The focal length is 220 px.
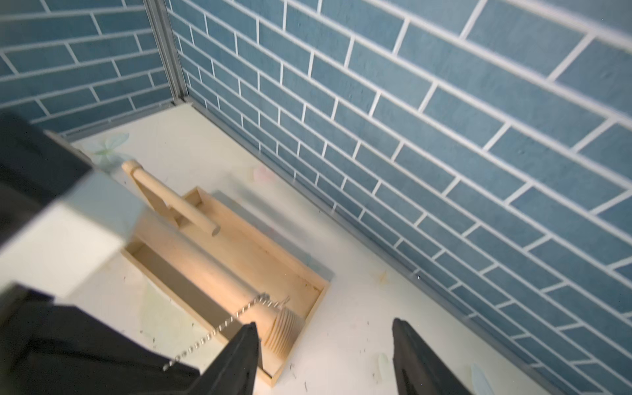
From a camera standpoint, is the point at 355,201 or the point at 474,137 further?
the point at 355,201

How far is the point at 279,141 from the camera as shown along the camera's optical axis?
52.2 centimetres

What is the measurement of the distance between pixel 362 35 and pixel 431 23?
3.39 inches

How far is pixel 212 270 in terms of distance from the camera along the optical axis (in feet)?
0.450

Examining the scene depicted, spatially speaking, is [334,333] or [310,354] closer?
[310,354]

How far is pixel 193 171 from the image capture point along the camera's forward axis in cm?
49.3

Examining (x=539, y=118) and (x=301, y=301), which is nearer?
(x=539, y=118)

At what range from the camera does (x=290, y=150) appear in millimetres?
516

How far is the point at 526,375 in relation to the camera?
15.44 inches

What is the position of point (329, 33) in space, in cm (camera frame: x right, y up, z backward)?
(1.5, 23.2, -32.2)

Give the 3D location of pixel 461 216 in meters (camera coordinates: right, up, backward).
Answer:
(0.221, -0.017, -0.344)

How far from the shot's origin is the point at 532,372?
1.307 ft

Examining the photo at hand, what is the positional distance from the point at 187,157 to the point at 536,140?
60.5cm

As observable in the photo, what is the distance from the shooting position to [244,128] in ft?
1.915

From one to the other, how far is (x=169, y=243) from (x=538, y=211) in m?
0.393

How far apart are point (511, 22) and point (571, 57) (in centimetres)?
6.0

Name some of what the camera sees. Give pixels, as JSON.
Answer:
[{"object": "silver bead-chain necklace", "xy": [240, 313]}]

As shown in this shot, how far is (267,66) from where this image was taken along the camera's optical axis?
425 mm
